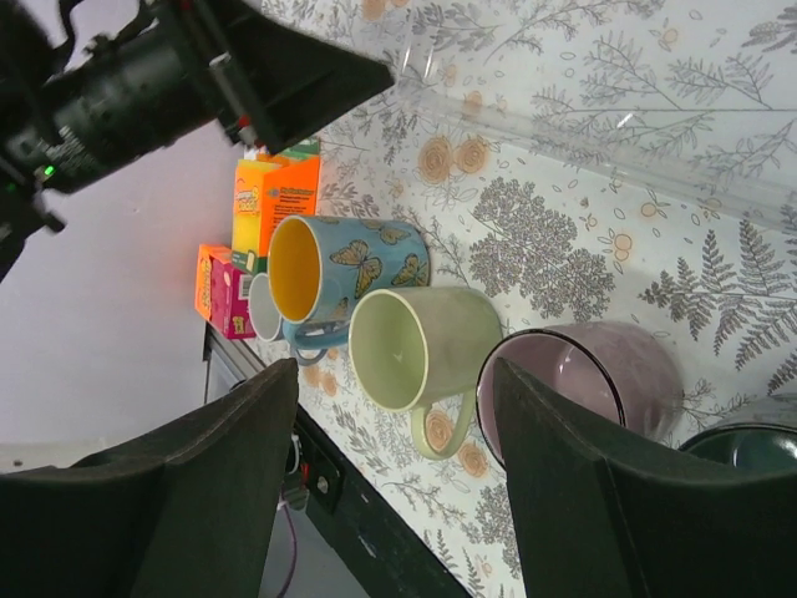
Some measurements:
(1) To avoid crossing, the arm entering from the image's left edge should take which object, the handle @ (419, 414) or the pink mug @ (607, 366)?
Solution: The handle.
(2) Dragging the pink mug @ (607, 366) to the right in the image: toward the centre or away from the centre?
Solution: Away from the centre.
